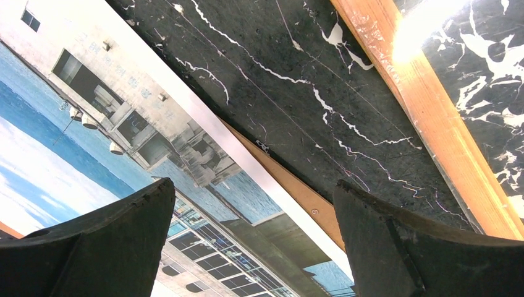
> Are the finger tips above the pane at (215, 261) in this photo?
yes
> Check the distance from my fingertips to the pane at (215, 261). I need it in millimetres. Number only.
147
